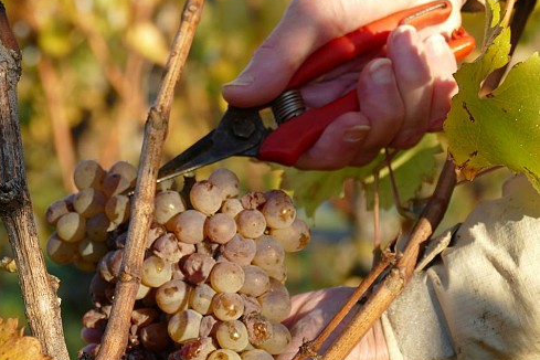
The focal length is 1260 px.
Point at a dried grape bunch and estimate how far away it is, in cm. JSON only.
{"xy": [181, 289], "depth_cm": 58.9}
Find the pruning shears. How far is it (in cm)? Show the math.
Position in the image: (290, 102)
Opposite edges: (158, 179), (450, 9)
Apparent size = √((450 - 158)² + (179 - 9)²) = 338 px
Real size ≈ 18.7 cm
Distance from the camera = focal length · real size / apparent size = 1260 · 18.7 / 338 = 69.7 cm
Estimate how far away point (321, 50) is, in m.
0.723
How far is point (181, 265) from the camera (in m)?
0.594
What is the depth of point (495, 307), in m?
0.616
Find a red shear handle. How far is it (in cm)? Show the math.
Position in the image: (325, 115)
Opposite edges: (258, 157), (470, 35)
Apparent size = √((470 - 258)² + (157 - 35)²) = 245 px
Real size ≈ 13.3 cm
Distance from the camera = focal length · real size / apparent size = 1260 · 13.3 / 245 = 68.4 cm
